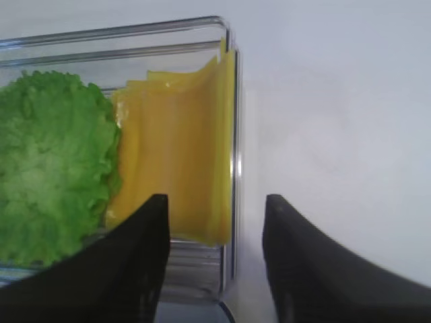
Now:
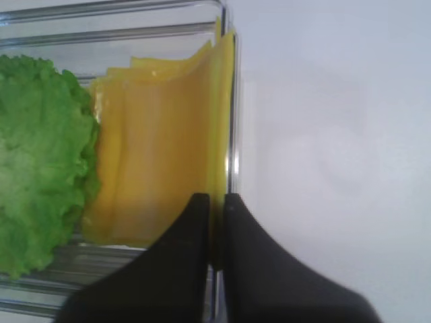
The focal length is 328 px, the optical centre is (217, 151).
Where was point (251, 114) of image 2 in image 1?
[253, 119]
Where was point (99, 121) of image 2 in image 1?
[120, 127]
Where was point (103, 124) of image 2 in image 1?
[124, 129]
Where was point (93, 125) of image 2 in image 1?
[116, 130]
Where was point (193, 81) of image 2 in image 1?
[202, 91]
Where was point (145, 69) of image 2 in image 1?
[160, 81]
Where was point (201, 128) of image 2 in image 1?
[209, 131]
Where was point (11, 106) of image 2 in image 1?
[42, 115]
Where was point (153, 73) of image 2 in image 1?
[167, 84]
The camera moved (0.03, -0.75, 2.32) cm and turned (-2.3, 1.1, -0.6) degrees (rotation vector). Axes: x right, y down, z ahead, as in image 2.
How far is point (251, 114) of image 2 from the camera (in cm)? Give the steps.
In image 1: (253, 119)
Lens distortion: small
With the camera's turn undone = (253, 119) rotated by (2.3, -1.1, 0.6) degrees = (247, 106)
Disparity in y = 106 − 114 = -8 px, too small to triangulate
Depth by eye ≈ 19.1 cm
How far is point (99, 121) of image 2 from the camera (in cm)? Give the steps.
In image 1: (120, 127)
Lens distortion: small
With the camera's turn undone = (120, 127) rotated by (2.3, -1.1, 0.6) degrees = (113, 112)
Disparity in x = 113 − 99 = 14 px
Pixels from centre = 113 − 217 = -104 px
Depth = (focal length × move right − pixels from centre × move ahead) ÷ disparity = (328 × 0.03 − (-104) × 2.32) ÷ 14 = (9.84 − (-241.28)) ÷ 14 = 251.12 ÷ 14 = 17.9 cm
